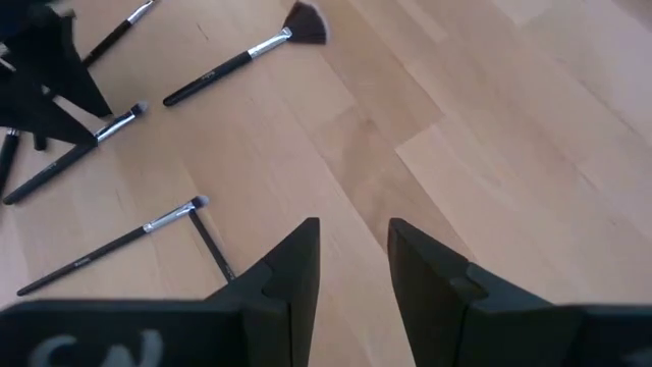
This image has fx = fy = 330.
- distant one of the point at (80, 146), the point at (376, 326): The point at (80, 146)
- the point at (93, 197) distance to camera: 264 millimetres
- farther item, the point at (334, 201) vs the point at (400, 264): The point at (334, 201)
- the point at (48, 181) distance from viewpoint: 273 millimetres
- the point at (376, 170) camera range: 243 millimetres
